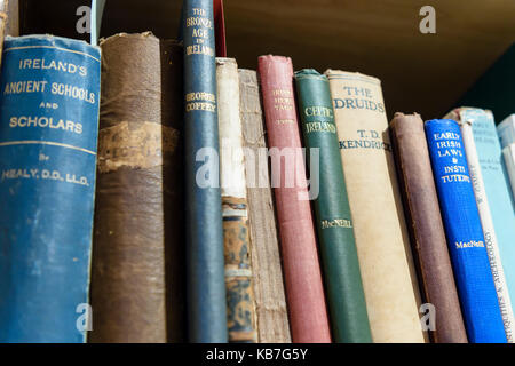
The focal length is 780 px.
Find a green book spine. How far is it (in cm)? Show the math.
Pixel: (332, 212)
Edge pixels: (309, 70), (353, 342)
Apparent size = sqrt((353 - 309)^2 + (342 - 70)^2) = 276 px
Real size ≈ 19.3 cm
Depth = focal length * real size / apparent size = 780 * 19.3 / 276 = 54.5 cm
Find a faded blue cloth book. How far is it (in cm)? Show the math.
Pixel: (464, 233)
Edge pixels: (438, 119), (489, 341)
Apparent size = sqrt((489 - 438)^2 + (341 - 119)^2) = 228 px
Real size ≈ 16.8 cm
Depth = focal length * real size / apparent size = 780 * 16.8 / 228 = 57.5 cm
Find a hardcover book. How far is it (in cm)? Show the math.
Pixel: (140, 195)
Edge pixels: (135, 341), (142, 34)
Apparent size = sqrt((142 - 135)^2 + (341 - 34)^2) = 307 px
Real size ≈ 20.5 cm
Depth = focal length * real size / apparent size = 780 * 20.5 / 307 = 52.1 cm
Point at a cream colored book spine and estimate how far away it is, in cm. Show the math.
Pixel: (235, 205)
Edge pixels: (226, 58), (242, 340)
Apparent size = sqrt((242 - 226)^2 + (340 - 58)^2) = 282 px
Real size ≈ 18.9 cm
Depth = focal length * real size / apparent size = 780 * 18.9 / 282 = 52.3 cm
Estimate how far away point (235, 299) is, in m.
0.50
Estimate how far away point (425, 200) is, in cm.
57.6
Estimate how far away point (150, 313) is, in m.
0.49
